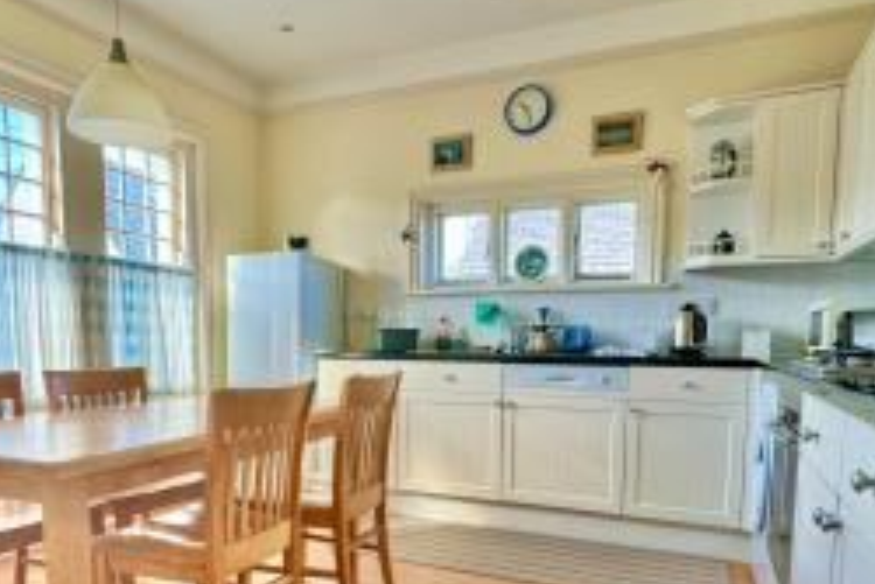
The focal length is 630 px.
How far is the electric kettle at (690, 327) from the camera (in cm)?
316.6
